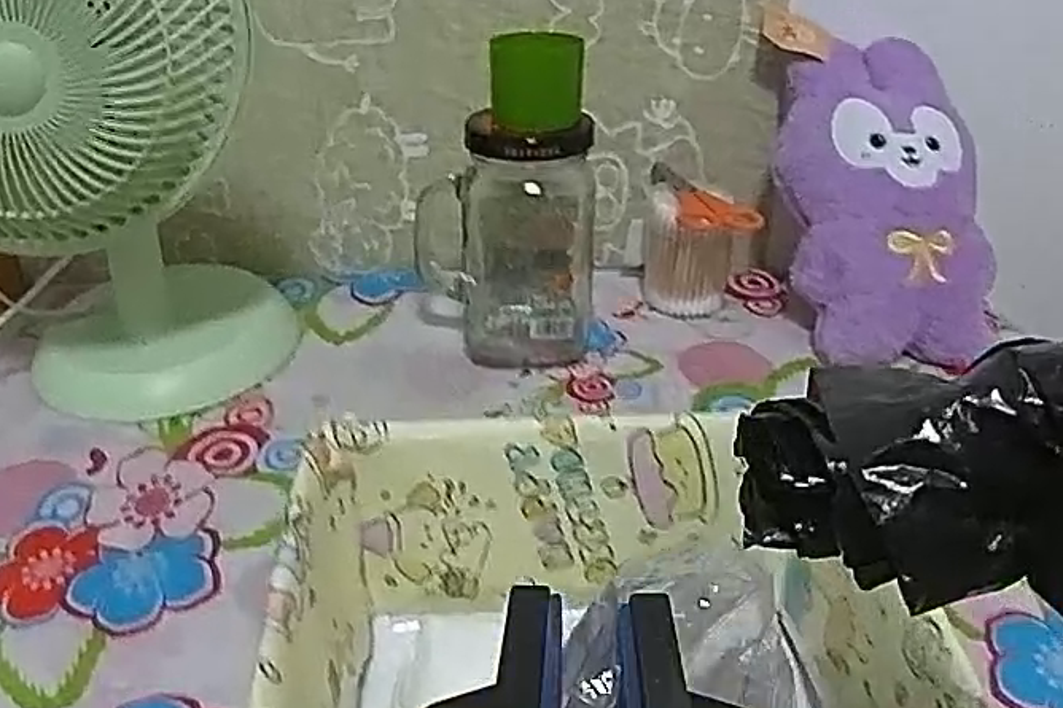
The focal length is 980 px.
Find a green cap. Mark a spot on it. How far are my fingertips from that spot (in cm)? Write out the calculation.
Where the fingertips would meet: at (575, 619), depth ≈ 13.1 cm
Green cap: at (535, 73), depth ≈ 49.7 cm
Ahead = object depth - fingertip depth = 49.7 - 13.1 = 36.6 cm
Right of the fingertips ≈ -2.1 cm
Down from the fingertips ≈ -18.7 cm
Total distance = √(ahead² + right² + down²) = √(36.6² + (-2.1)² + (-18.7)²) = 41.2 cm
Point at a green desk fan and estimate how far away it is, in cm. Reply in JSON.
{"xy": [40, 10], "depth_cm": 35.3}
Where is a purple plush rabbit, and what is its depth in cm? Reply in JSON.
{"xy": [888, 268], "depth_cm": 56.1}
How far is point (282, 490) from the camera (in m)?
0.463
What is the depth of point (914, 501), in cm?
11.8
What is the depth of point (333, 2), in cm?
58.9
